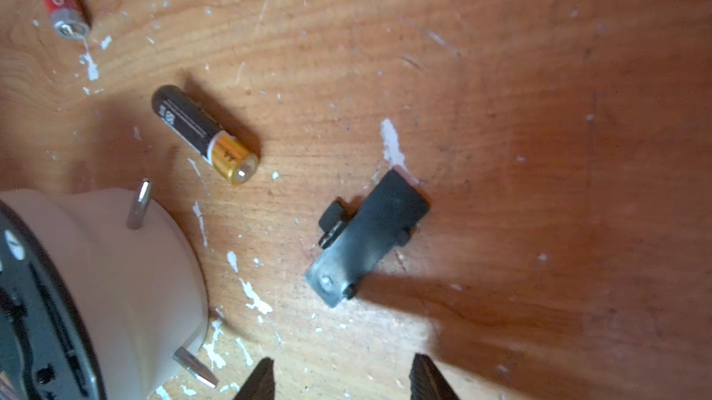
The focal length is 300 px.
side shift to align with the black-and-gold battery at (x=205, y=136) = left: 5 cm
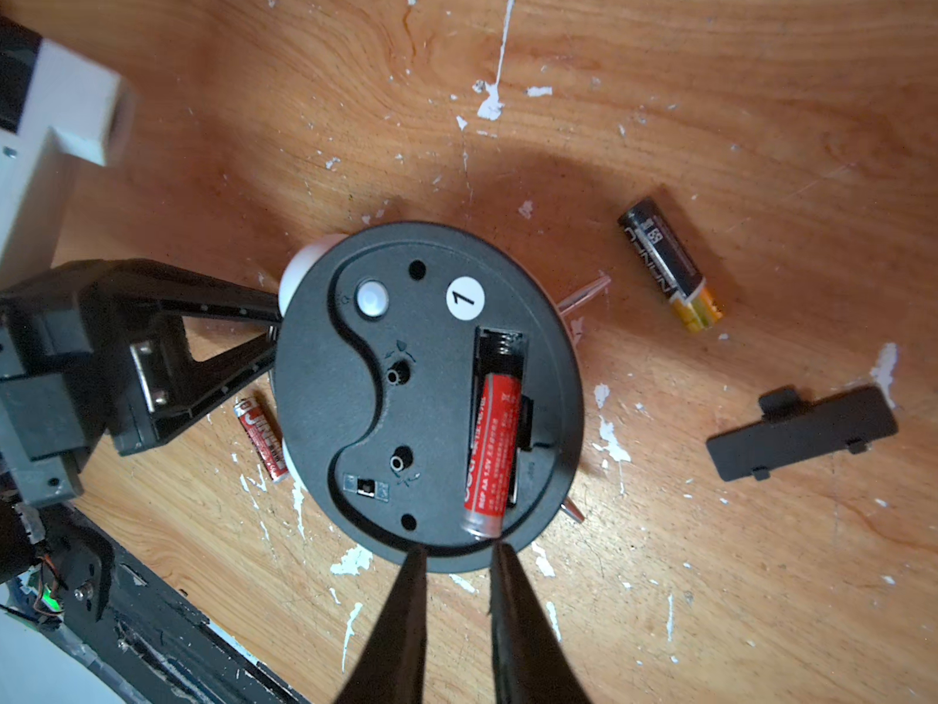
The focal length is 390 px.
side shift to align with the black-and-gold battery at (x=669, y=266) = right: 7 cm
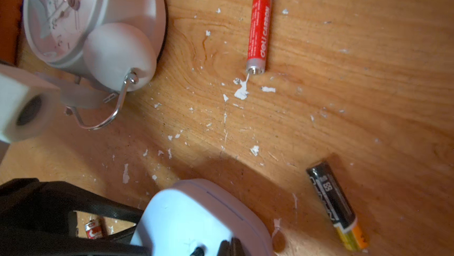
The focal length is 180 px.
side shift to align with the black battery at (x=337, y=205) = right: 6 cm
